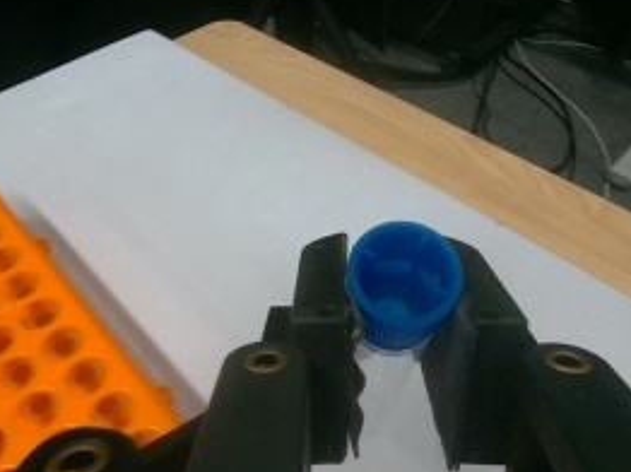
Operator: Measure the width of the blue cap near [403, 258] from the image. Measure in inches.
Robot: About 0.7 in.
